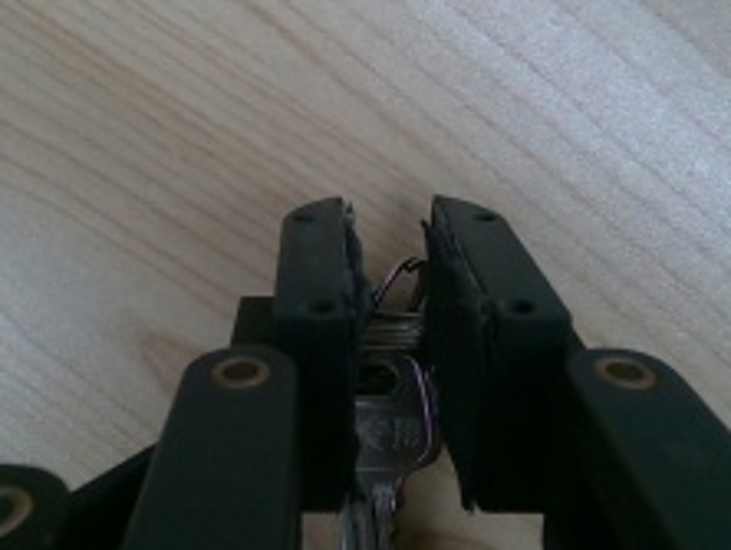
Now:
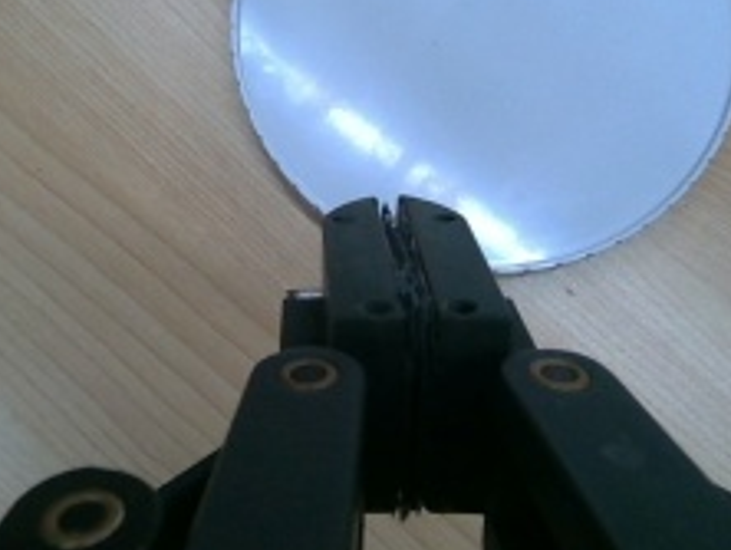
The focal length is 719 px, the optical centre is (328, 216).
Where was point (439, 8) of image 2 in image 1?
out of view
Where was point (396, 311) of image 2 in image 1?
on the gripper
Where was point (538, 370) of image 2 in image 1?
on the gripper
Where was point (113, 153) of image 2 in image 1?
out of view
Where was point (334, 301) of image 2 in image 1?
on the gripper
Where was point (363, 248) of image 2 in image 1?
on the gripper
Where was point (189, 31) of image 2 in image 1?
out of view
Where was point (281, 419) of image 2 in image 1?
on the gripper
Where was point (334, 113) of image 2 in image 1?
out of view
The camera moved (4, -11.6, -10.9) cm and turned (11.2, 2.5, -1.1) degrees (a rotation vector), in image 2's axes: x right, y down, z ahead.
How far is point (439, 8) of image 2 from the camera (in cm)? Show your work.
Same point in image 1: out of view, so can't triangulate
Depth ≈ 23.9 cm
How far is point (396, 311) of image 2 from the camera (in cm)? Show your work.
Same point in image 1: it moves with the camera, so can't triangulate
Depth ≈ 8.4 cm
